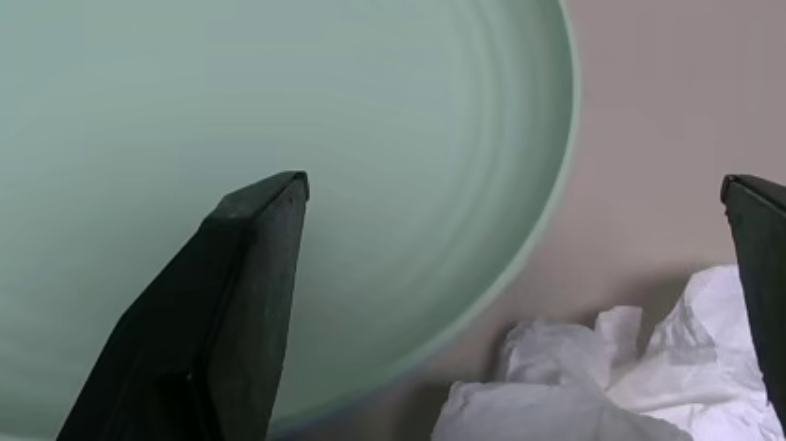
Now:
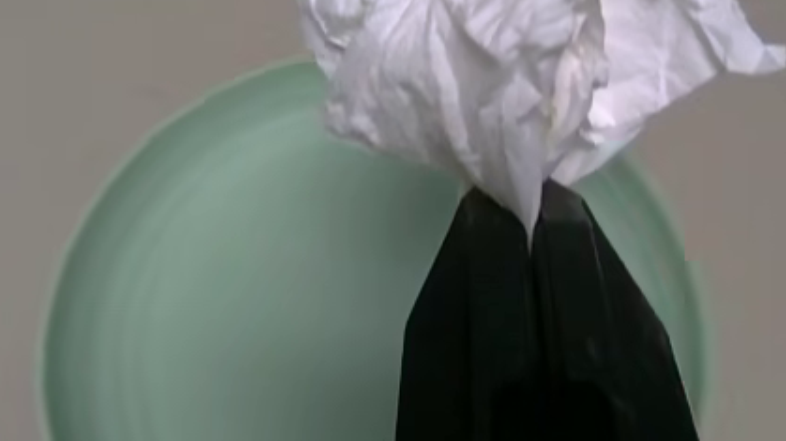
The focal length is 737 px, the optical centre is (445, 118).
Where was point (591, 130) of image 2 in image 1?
moved
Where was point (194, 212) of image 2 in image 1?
out of view
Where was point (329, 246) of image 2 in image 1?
out of view
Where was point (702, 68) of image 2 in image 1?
moved
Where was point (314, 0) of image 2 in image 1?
moved
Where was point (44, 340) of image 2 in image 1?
out of view
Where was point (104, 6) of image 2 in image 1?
out of view
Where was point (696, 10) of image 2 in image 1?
moved
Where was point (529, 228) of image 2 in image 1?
on the gripper
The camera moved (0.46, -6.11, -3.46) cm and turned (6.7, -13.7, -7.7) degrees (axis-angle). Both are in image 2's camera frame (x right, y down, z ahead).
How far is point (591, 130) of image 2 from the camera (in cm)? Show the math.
Match in image 1: it moved, so can't triangulate
Depth: about 10.8 cm
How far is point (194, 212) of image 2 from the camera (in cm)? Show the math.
Match in image 1: out of view, so can't triangulate
Depth: about 24.2 cm
